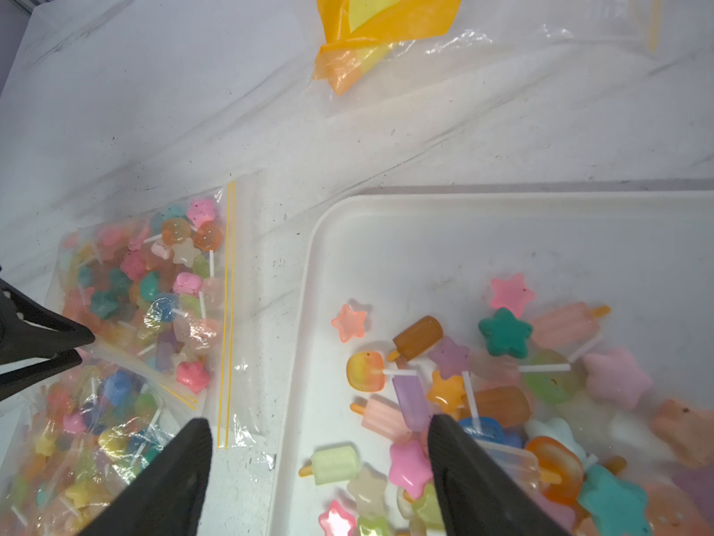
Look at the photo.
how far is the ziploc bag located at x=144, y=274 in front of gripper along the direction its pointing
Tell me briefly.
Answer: The ziploc bag located at x=144, y=274: 5.9 inches.
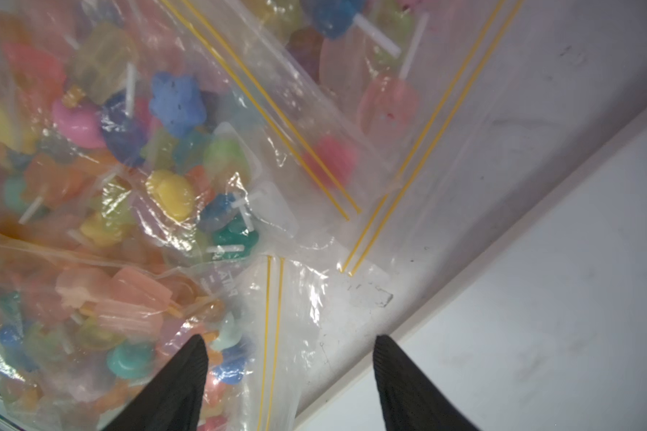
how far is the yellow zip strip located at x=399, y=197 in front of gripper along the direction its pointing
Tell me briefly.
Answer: The yellow zip strip located at x=399, y=197: 1.5 inches.
